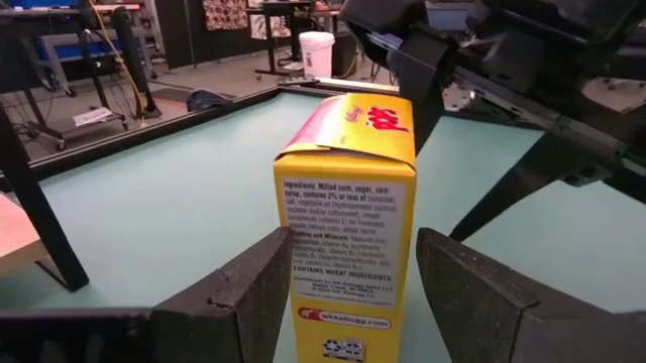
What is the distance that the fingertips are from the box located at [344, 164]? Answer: I'd put it at 28 millimeters.
